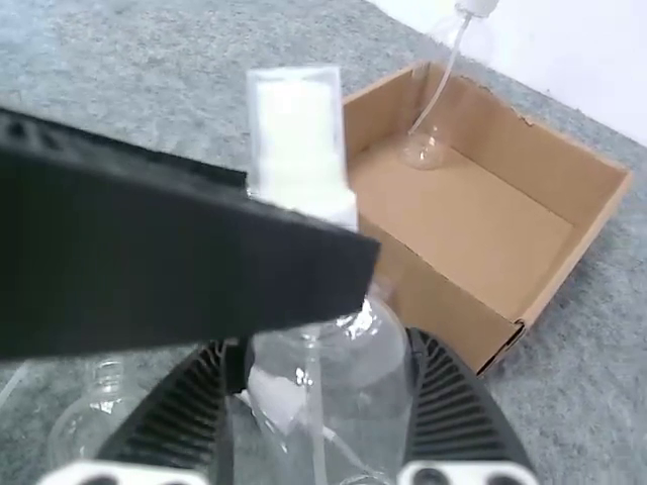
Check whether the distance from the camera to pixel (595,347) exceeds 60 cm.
No

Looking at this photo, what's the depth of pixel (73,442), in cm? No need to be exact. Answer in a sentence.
The estimated depth of pixel (73,442) from the camera is 18 cm.

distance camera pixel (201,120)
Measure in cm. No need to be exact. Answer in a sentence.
Pixel (201,120) lies at roughly 30 cm from the camera.

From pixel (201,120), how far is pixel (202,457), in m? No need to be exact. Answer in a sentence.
The estimated distance from pixel (202,457) to pixel (201,120) is 0.26 m.

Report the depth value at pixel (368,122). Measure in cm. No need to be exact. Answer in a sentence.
The estimated depth of pixel (368,122) from the camera is 30 cm.

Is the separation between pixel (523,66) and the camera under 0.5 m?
Yes

